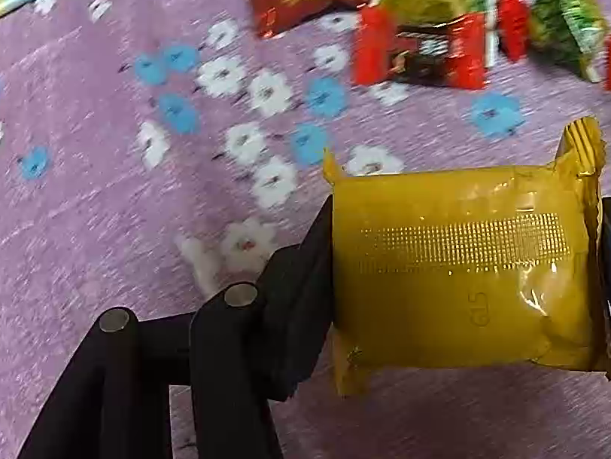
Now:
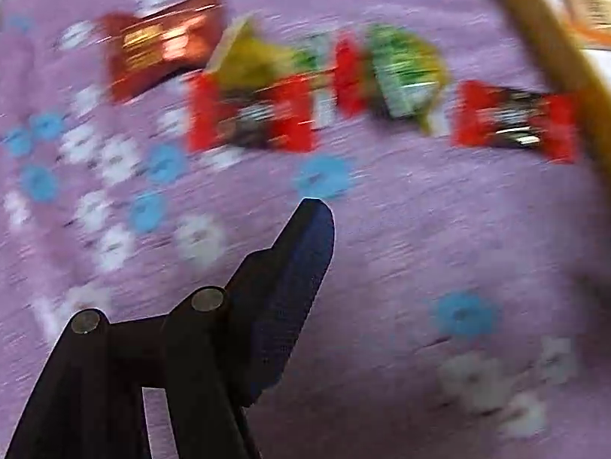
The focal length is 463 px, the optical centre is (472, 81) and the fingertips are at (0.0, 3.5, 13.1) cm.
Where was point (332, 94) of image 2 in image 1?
[496, 38]
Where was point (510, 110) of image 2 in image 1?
out of view
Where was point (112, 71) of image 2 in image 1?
[253, 7]
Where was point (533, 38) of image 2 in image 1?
out of view
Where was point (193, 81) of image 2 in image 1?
[350, 18]
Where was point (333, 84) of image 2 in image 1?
[499, 28]
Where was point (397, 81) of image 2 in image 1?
[574, 24]
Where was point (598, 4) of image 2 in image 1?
out of view
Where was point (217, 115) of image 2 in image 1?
[393, 49]
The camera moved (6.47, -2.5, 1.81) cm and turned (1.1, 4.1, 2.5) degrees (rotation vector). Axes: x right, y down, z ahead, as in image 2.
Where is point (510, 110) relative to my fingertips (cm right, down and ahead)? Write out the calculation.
Same point in image 1: out of view, so can't triangulate
Estimated depth ~ 23.0 cm
Right of the camera = (x - centre x) * depth / focal length = (510 - 472) * 23.0 / 463 = 1.9 cm
Down from the camera = (y - centre y) * depth / focal length = (110 - 81) * 23.0 / 463 = 1.4 cm
Offset = (right, down, depth) - fingertips = (1.9, 1.4, 23.0) - (0.0, 3.5, 13.1) = (1.9, -2.1, 9.9) cm
If I closed now, would that point be between the fingertips? no
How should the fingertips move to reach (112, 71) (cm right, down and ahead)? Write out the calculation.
Same point in image 1: (253, 7)
Lens distortion: too large to triangulate
Estimated depth ~ 18.9 cm
Right of the camera ~ -18.9 cm
Down from the camera ~ -0.5 cm
Offset = (right, down, depth) - fingertips = (-18.9, -0.5, 18.9) - (0.0, 3.5, 13.1) = (-18.9, -4.0, 5.8) cm
If I closed now, would that point be between the fingertips? no
